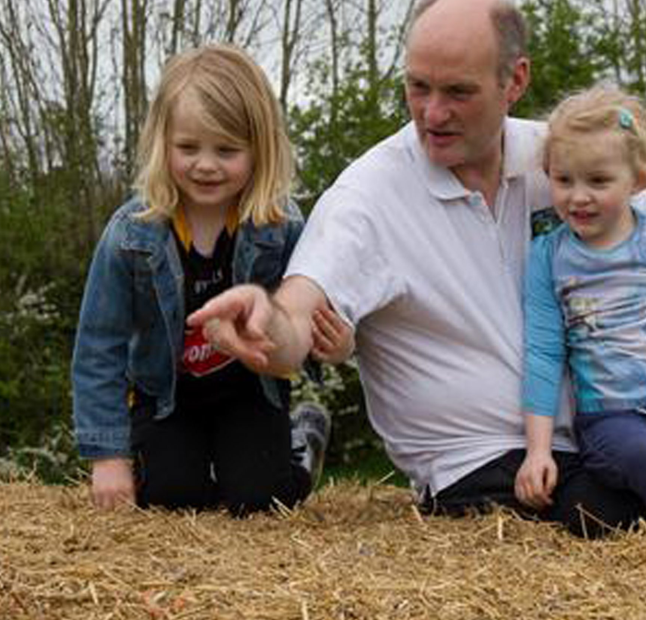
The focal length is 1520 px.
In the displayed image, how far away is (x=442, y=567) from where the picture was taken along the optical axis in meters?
2.85

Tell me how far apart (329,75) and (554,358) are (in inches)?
262

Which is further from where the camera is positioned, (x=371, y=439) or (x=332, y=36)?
(x=332, y=36)

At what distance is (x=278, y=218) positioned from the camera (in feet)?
12.3

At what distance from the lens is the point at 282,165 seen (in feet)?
12.4

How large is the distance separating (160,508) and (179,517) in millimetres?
206

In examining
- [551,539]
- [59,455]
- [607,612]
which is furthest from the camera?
[59,455]

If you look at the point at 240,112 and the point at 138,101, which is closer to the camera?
the point at 240,112

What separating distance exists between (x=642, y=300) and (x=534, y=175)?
0.43 meters

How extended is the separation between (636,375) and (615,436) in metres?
0.19

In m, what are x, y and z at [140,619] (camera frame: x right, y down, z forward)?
(-0.29, 0.49, 2.40)

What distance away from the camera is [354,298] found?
3.40 m

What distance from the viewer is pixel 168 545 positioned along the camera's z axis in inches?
121

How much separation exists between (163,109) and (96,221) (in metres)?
5.27

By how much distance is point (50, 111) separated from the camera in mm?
9853

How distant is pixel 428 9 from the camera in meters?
3.62

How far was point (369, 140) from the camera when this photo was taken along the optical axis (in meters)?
8.24

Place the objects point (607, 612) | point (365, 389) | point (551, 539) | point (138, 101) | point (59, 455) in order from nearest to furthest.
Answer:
point (607, 612)
point (551, 539)
point (365, 389)
point (59, 455)
point (138, 101)

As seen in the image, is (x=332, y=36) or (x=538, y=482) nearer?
(x=538, y=482)

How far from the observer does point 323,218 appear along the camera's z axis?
3.50 m

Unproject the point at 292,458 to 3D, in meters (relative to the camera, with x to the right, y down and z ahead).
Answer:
(-0.08, 0.40, 4.09)

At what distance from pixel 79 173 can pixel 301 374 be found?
10.4ft

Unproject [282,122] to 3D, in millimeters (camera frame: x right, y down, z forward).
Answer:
(-102, -474, 3847)
